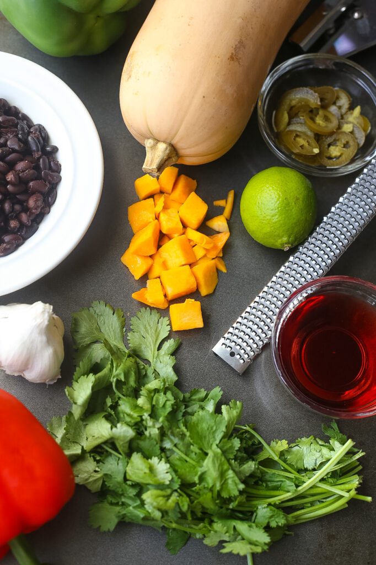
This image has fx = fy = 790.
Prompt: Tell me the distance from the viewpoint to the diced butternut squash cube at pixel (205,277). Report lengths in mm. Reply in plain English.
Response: As far as I can tell, the diced butternut squash cube at pixel (205,277) is 605 mm from the camera.

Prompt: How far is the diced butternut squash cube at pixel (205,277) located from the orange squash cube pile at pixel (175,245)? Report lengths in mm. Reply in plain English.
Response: As the crow flies, the diced butternut squash cube at pixel (205,277) to the orange squash cube pile at pixel (175,245) is 33 mm.

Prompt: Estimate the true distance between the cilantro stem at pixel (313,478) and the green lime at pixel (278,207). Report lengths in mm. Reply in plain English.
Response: distance from the cilantro stem at pixel (313,478) to the green lime at pixel (278,207) is roughly 192 mm

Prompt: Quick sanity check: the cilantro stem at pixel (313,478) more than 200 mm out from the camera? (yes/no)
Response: Yes.

